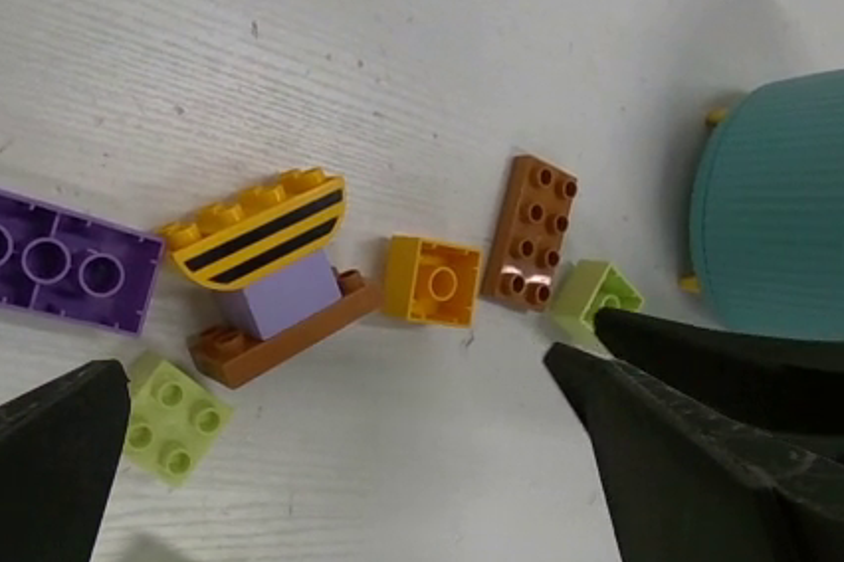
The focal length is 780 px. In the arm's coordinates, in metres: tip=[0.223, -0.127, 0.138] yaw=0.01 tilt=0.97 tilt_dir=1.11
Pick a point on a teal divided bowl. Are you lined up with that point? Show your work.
Teal divided bowl: at (837, 230)
Spot straight below the gripper: (149, 319)
Gap right in the picture ≈ 0.259 m
Gap up in the picture ≈ 0.028 m
Picture right, in the arm's axes = (cos(yaw), sin(yaw)) = (cos(0.01), sin(0.01)) = (1.000, 0.010)
Picture up, in the arm's axes = (-sin(yaw), cos(yaw)) = (-0.010, 1.000)
Move = gap right × picture right + gap up × picture up = 0.259 × (1.000, 0.010) + 0.028 × (-0.010, 1.000) = (0.259, 0.031) m
Target = tip + move = (0.223, -0.127) + (0.259, 0.031) = (0.482, -0.096) m
Distance to move = √(0.259² + 0.031²) = 0.261 m
Lined up (within 0.02 m)? 0.261 ≥ 0.02, so no
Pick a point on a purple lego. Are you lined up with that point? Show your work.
Purple lego: at (4, 250)
Spot straight below the gripper: (149, 319)
Gap right in the picture ≈ -0.046 m
Gap up in the picture ≈ 0.023 m
Picture right, in the arm's axes = (cos(yaw), sin(yaw)) = (cos(0.01), sin(0.01)) = (1.000, 0.010)
Picture up, in the arm's axes = (-sin(yaw), cos(yaw)) = (-0.010, 1.000)
Move = gap right × picture right + gap up × picture up = -0.046 × (1.000, 0.010) + 0.023 × (-0.010, 1.000) = (-0.046, 0.023) m
Target = tip + move = (0.223, -0.127) + (-0.046, 0.023) = (0.177, -0.104) m
Distance to move = √((-0.046)² + 0.023²) = 0.051 m
Lined up (within 0.02 m)? 0.051 ≥ 0.02, so no
